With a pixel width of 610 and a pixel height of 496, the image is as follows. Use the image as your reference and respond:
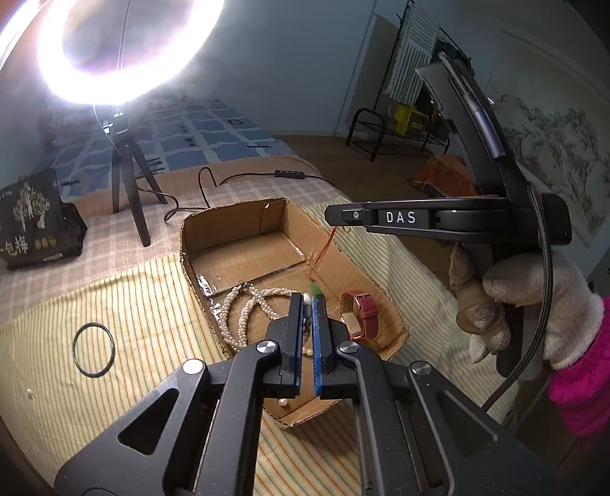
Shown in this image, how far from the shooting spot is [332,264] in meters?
0.307

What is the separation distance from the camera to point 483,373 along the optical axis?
0.807 feet

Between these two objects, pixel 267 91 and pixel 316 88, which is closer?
pixel 267 91

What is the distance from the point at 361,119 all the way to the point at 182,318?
7.008 feet

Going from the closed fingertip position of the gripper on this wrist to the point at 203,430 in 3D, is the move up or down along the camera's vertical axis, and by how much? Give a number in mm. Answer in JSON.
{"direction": "down", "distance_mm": 22}

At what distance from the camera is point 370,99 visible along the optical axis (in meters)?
1.971

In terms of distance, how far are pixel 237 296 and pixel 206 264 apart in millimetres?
65

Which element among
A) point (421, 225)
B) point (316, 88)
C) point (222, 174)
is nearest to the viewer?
point (421, 225)

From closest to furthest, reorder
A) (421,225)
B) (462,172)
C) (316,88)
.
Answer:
(421,225)
(462,172)
(316,88)

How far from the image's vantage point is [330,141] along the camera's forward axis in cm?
193.0

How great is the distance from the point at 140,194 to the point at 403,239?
105.0 centimetres

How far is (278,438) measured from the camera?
0.165 metres

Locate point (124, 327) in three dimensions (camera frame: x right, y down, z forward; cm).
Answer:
(-21.3, 10.2, 20.2)

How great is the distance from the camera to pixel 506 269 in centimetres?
8.6

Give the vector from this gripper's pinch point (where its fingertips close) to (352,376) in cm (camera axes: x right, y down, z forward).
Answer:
(1.6, 1.1, -6.2)

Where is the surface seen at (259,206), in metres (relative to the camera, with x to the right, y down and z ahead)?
(-0.066, -0.050, 0.333)

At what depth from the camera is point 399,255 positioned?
40.5cm

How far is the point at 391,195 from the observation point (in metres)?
1.389

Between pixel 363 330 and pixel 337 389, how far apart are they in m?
0.178

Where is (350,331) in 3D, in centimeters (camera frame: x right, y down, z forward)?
(5.2, 10.4, 25.4)

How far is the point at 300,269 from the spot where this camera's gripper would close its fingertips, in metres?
0.200

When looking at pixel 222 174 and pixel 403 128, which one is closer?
pixel 222 174

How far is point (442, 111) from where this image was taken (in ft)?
0.310

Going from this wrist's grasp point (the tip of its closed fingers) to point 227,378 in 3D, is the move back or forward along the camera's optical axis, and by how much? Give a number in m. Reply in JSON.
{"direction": "back", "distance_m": 0.069}

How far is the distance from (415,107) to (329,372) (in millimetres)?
2434

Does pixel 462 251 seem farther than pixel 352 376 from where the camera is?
Yes

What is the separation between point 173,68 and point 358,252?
39.7cm
